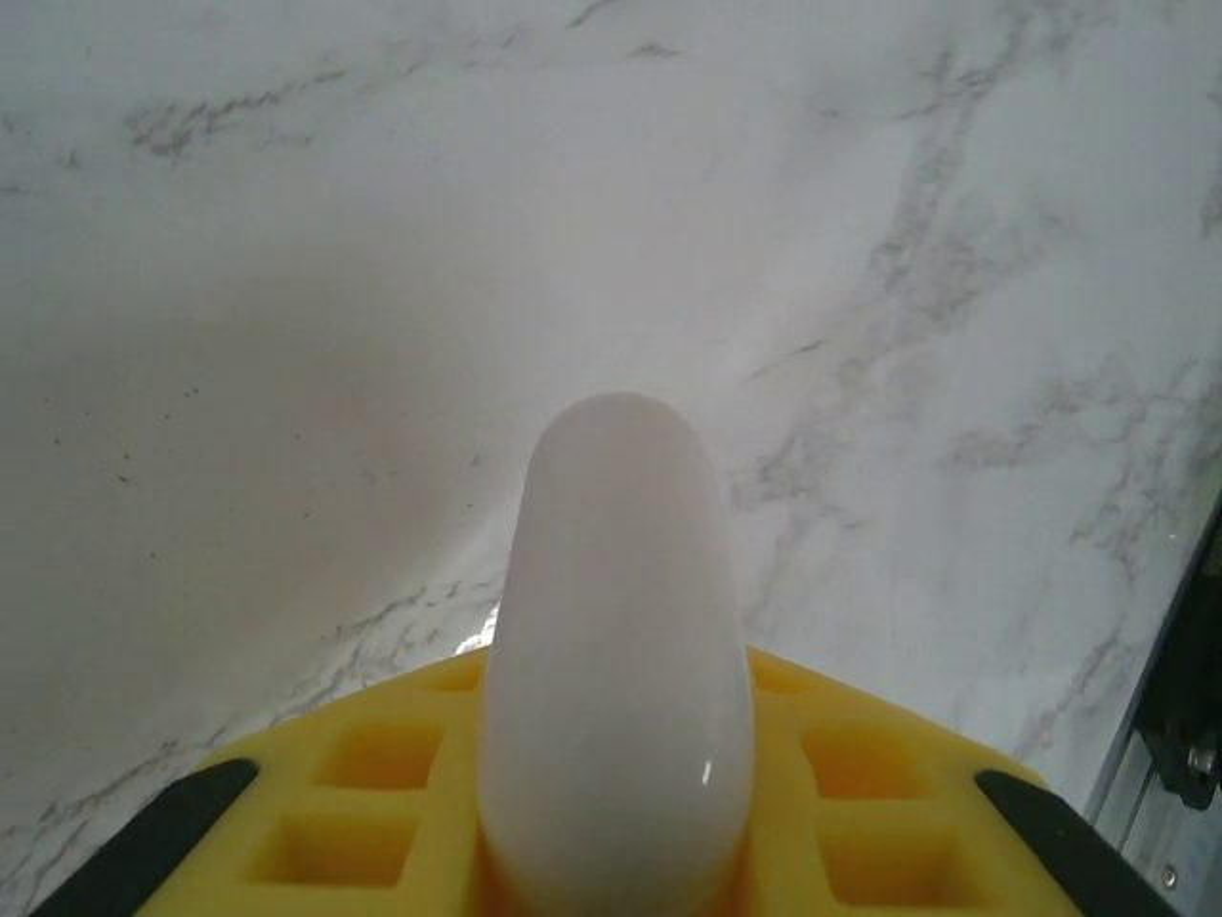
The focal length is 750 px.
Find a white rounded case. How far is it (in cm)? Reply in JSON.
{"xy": [611, 650], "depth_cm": 6.0}
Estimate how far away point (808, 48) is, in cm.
16.5
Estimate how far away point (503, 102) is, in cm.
12.4
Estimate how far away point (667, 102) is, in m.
0.144
